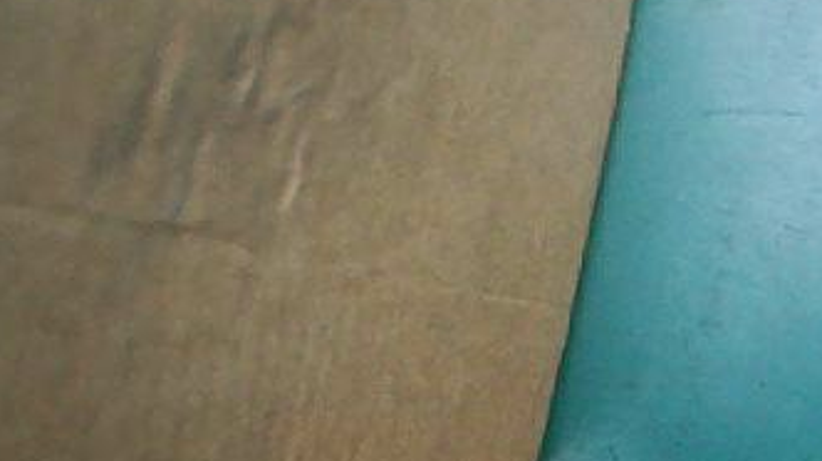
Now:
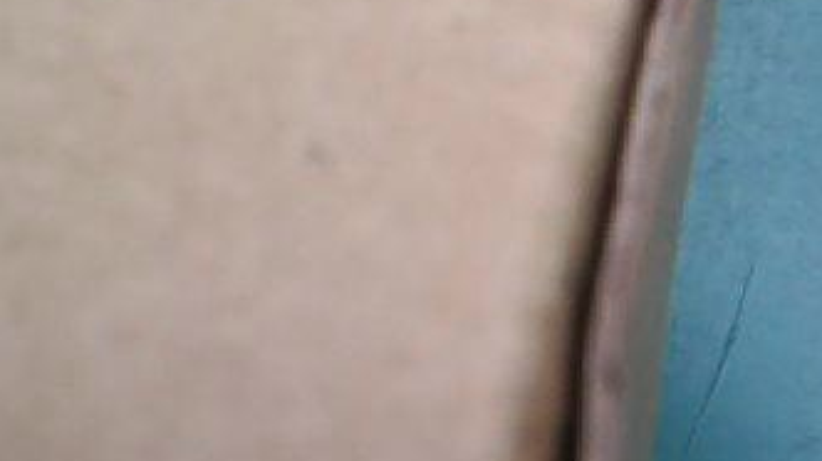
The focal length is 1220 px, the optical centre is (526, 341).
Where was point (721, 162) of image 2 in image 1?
out of view
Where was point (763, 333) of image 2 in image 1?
out of view
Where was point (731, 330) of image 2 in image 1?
out of view
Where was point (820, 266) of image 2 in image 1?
out of view
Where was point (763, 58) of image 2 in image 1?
out of view
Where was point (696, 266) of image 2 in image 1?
out of view
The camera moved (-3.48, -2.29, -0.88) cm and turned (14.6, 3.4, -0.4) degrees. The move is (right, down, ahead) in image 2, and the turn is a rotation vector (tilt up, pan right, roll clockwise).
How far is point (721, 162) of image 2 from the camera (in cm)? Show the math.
Match in image 1: out of view, so can't triangulate
Estimated depth ≈ 25.9 cm
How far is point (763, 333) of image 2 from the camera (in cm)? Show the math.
Match in image 1: out of view, so can't triangulate
Estimated depth ≈ 24.9 cm
